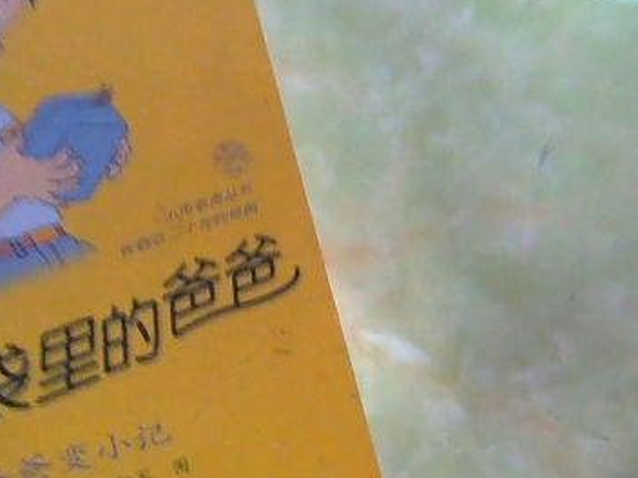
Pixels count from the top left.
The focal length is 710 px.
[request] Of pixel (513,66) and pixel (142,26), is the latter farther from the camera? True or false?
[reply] false
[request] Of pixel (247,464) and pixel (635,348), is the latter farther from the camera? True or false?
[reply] true
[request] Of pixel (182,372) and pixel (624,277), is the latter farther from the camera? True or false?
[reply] true
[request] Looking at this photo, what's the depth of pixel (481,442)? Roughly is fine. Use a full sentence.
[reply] In this image, the depth of pixel (481,442) is roughly 242 millimetres.
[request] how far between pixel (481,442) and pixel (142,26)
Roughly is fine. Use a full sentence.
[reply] Taking depth into account, pixel (481,442) and pixel (142,26) are 171 millimetres apart.
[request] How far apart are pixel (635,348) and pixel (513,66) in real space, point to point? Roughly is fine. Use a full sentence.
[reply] The distance of pixel (635,348) from pixel (513,66) is about 111 millimetres.
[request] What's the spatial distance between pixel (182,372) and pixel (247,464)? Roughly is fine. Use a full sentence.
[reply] distance from pixel (182,372) to pixel (247,464) is roughly 27 millimetres
